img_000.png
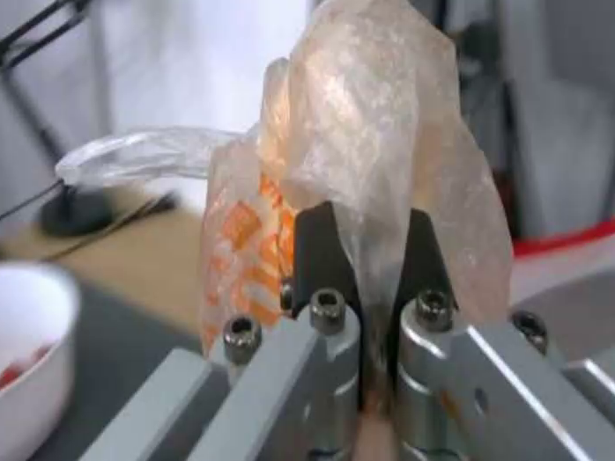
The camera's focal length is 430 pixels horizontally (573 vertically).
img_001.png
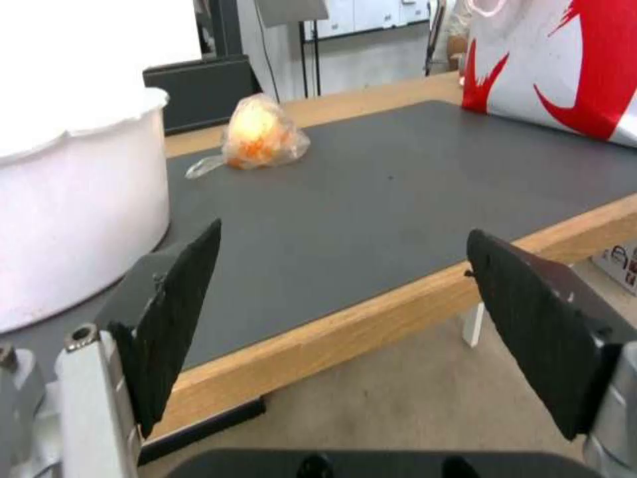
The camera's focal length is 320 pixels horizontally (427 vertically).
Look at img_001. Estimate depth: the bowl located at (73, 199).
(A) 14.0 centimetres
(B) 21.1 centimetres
B
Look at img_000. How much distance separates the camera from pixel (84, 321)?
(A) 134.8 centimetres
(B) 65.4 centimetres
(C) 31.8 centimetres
B
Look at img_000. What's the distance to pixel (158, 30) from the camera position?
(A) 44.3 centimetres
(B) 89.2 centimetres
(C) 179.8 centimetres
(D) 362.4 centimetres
B
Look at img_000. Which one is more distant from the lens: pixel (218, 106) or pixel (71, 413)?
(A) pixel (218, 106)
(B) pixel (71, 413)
A
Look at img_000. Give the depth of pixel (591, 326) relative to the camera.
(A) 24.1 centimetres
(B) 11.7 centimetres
A
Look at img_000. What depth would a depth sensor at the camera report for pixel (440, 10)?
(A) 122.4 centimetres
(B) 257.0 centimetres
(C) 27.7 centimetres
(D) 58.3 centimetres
A
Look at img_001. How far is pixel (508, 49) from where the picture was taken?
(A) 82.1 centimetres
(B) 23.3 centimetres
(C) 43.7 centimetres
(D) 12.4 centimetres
C
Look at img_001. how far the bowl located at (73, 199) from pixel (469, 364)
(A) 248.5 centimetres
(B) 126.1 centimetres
B
